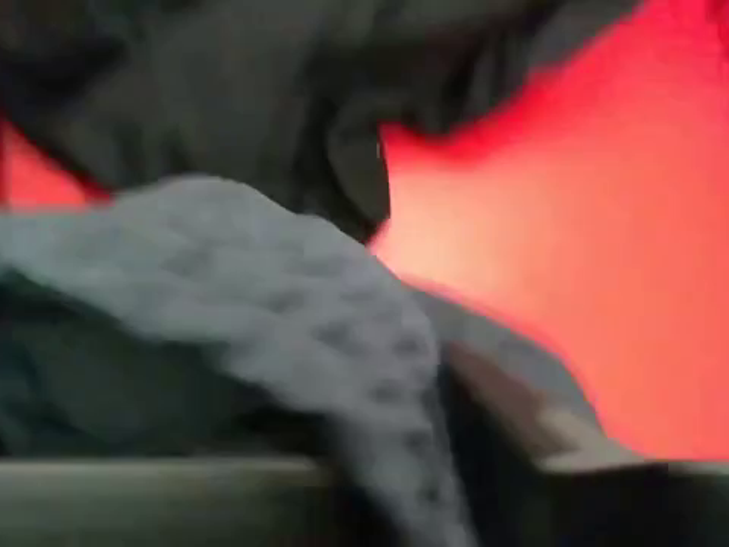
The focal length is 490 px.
What's the distance to the point at 227,315 from the camera position? Use centimetres. Just the number.
Answer:
8.8
distance from camera to the point at 245,294? Use centimetres. Just the number.
Answer:
9.1
Looking at this photo, what's the depth of the point at 348,94? Use centimetres. Just the number.
Answer:
19.7
How much is the distance from the point at 678,87 to the point at 49,187? Use centimetres. Just the number.
Answer:
31.8
